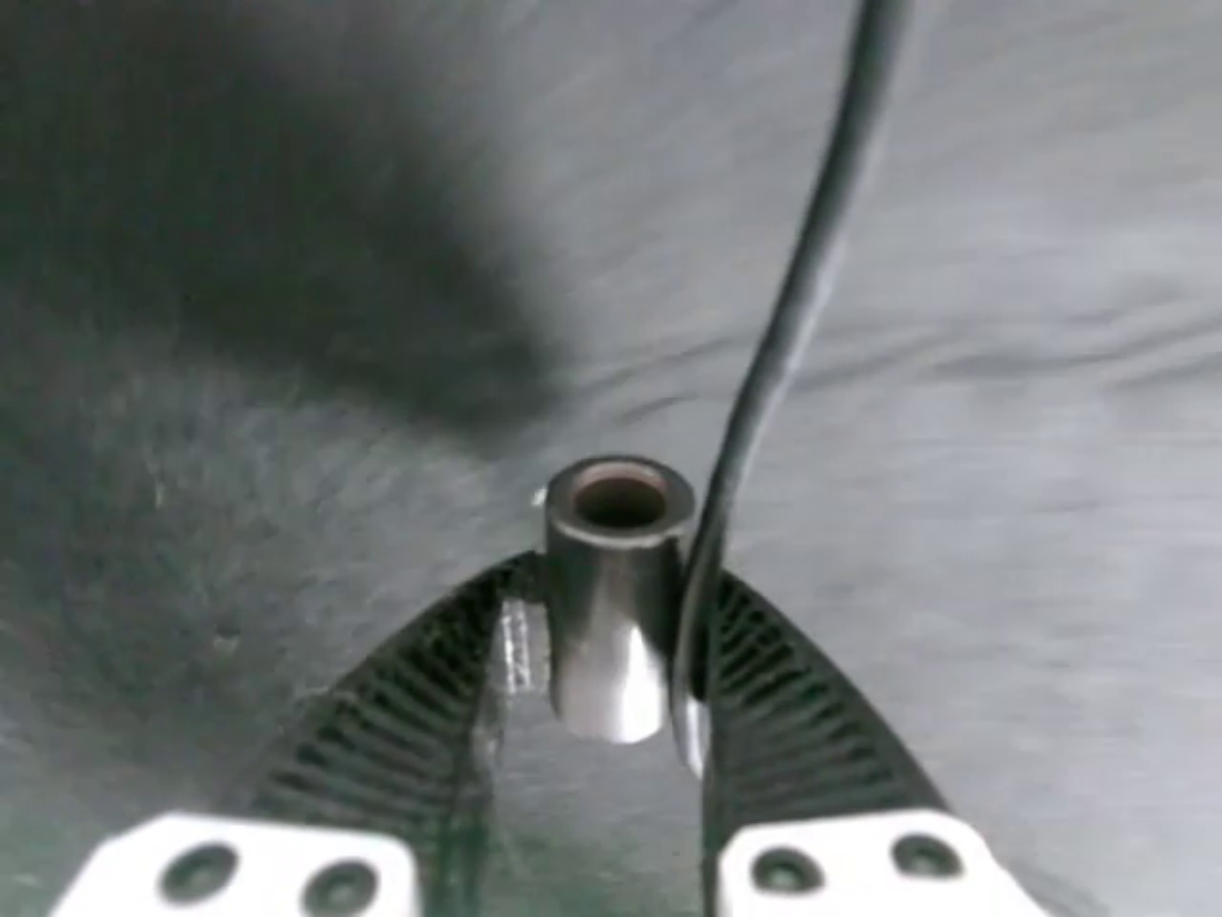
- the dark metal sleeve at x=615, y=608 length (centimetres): 4.1
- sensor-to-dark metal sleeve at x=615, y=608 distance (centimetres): 11.0
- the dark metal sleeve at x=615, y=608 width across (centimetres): 1.8
